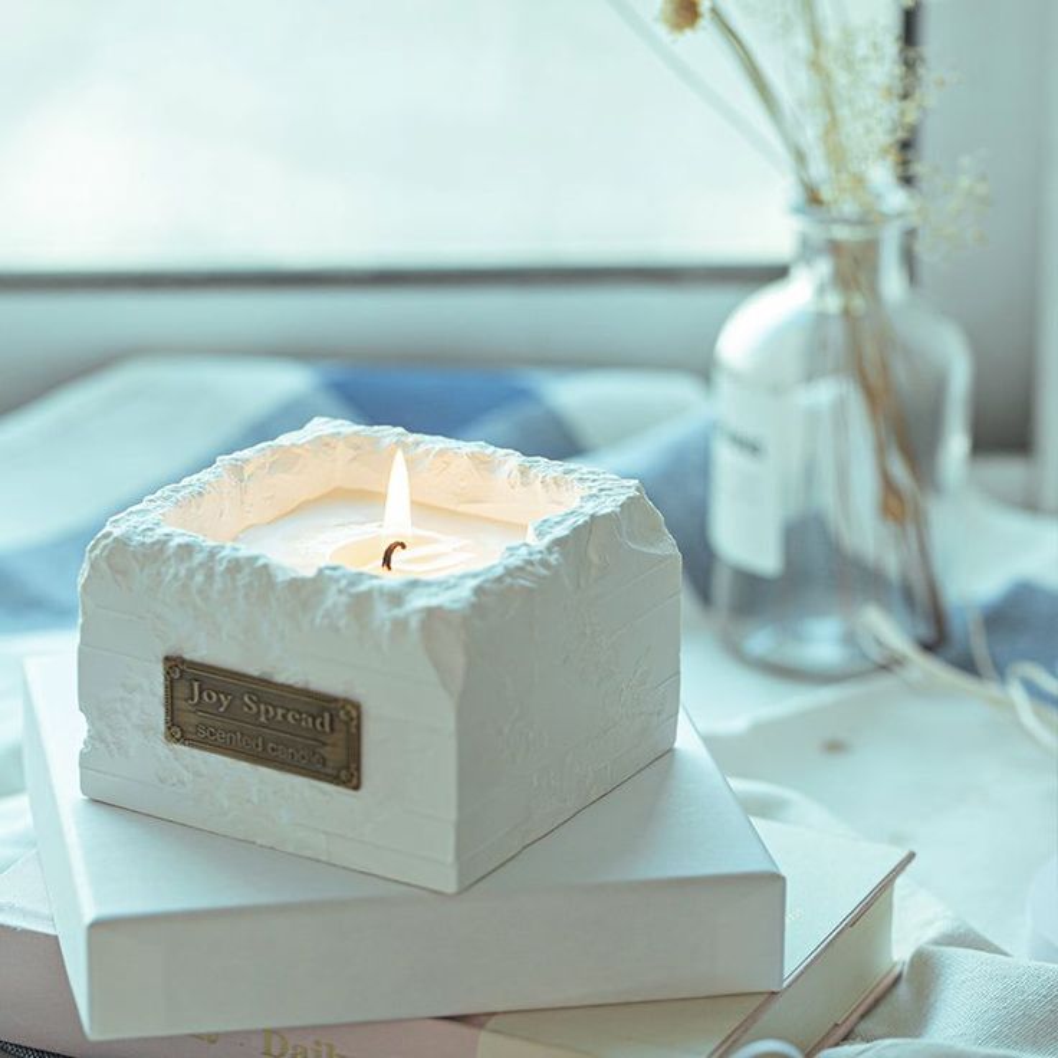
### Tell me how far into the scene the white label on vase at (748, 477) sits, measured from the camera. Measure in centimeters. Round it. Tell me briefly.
91 cm or so.

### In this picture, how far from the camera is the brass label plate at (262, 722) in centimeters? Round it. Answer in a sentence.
It's roughly 63 cm from the lens.

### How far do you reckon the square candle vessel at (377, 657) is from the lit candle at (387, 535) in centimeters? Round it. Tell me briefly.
Close to 6 cm.

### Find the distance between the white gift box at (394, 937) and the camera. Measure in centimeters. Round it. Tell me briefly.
About 62 cm.

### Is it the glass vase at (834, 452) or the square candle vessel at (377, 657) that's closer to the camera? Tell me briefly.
The square candle vessel, by the look of it.

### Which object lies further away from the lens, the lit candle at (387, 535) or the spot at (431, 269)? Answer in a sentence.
That's the spot at (431, 269).

